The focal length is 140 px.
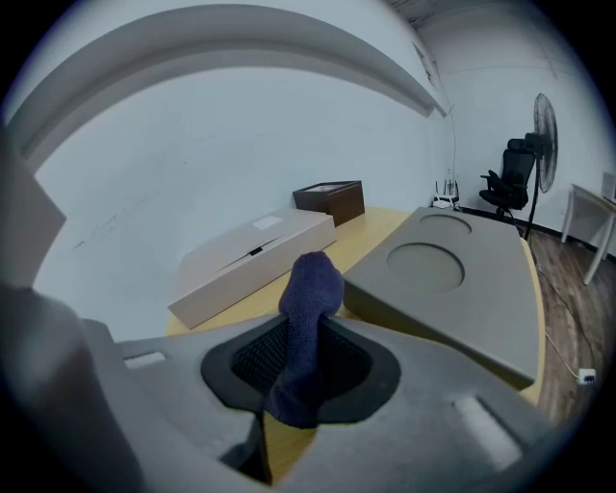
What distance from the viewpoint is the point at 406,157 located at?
846 millimetres

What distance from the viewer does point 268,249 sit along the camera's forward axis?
22.7cm

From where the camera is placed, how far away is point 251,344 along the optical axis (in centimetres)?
6.1

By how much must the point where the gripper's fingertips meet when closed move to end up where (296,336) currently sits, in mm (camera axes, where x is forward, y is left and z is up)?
(-16, -1, -11)

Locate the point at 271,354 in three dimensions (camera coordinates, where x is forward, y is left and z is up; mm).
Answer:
(74, 20, -67)

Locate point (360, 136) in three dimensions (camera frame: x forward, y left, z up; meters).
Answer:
(0.583, -0.266, 0.519)

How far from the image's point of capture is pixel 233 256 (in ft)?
0.758

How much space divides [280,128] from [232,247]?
41.8 centimetres

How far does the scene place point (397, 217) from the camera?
0.343 meters

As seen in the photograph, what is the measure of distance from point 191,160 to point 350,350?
0.502m

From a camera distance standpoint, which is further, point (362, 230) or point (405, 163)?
point (405, 163)

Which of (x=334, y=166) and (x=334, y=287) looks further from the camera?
(x=334, y=166)

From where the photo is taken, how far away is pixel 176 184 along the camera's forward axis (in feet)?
0.993

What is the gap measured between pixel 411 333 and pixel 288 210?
1.258 feet

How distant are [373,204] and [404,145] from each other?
0.595 m

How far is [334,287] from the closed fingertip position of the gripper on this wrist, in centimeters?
3.5

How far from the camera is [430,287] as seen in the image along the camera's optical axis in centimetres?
10.0

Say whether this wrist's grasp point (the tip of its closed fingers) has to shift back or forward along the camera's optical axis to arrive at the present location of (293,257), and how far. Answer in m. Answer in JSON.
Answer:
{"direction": "forward", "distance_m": 0.149}

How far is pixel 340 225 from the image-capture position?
37.6 cm

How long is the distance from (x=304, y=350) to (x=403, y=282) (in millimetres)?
101

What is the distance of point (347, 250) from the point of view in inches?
10.73

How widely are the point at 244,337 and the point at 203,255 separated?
284mm

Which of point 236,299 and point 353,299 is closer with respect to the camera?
point 353,299

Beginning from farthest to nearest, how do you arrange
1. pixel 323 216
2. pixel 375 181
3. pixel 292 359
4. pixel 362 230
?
pixel 375 181, pixel 362 230, pixel 323 216, pixel 292 359

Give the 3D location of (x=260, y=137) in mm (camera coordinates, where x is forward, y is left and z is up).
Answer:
(384, 139, 333)

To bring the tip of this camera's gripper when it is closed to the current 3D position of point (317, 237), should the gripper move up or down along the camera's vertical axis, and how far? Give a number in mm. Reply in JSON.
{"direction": "up", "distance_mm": 66}

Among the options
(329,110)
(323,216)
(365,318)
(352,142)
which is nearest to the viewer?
(365,318)
